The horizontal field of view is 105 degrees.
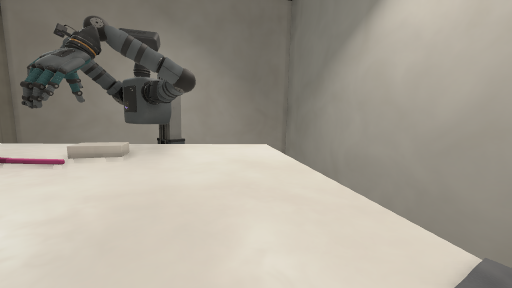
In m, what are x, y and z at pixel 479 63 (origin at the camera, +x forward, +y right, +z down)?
(0.746, 0.837, -0.301)

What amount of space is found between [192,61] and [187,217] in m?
2.621

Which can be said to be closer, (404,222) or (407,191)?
(404,222)

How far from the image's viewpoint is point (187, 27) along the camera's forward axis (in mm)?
2444

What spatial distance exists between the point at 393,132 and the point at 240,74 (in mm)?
1998

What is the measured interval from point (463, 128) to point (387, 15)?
0.772 m

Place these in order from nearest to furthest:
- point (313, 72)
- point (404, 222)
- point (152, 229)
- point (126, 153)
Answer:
point (152, 229)
point (404, 222)
point (126, 153)
point (313, 72)

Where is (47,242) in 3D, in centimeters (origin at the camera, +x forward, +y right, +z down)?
(19.2, -20.1, 9.5)

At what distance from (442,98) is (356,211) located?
0.943m

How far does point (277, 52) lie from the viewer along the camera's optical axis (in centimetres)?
268.6

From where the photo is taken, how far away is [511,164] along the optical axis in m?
0.664

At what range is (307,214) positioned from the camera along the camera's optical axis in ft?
0.865

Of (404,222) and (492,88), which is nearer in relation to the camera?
(404,222)

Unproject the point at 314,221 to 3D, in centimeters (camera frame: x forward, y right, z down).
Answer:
(24.6, 7.2, 9.6)

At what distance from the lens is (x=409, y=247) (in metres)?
0.199

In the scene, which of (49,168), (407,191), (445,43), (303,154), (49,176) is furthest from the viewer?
(303,154)

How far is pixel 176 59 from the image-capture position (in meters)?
2.466

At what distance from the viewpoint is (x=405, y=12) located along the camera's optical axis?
1041 mm

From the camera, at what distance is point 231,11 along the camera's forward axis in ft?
8.250

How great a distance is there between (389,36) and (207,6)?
218.2 cm

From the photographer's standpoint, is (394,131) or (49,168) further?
(394,131)

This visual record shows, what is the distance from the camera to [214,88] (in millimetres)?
2593

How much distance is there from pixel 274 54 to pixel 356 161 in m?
1.900
